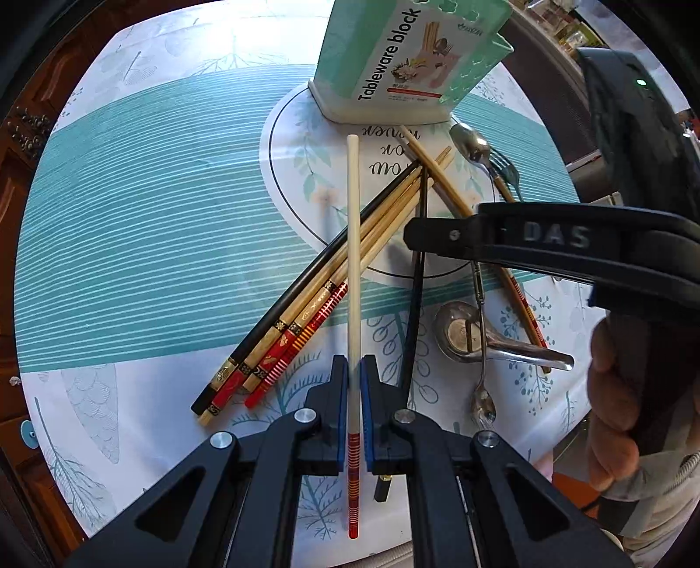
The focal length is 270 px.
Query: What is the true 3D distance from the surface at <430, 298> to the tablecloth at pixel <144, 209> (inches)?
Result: ~8.7 inches.
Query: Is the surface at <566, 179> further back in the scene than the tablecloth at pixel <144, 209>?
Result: Yes.
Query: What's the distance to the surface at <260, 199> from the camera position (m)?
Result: ~0.171 meters.
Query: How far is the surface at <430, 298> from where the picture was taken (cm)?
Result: ~18.3 centimeters.
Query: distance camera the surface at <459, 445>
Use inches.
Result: ~2.6 inches.
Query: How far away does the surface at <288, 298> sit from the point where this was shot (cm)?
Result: ~15.0 centimeters.
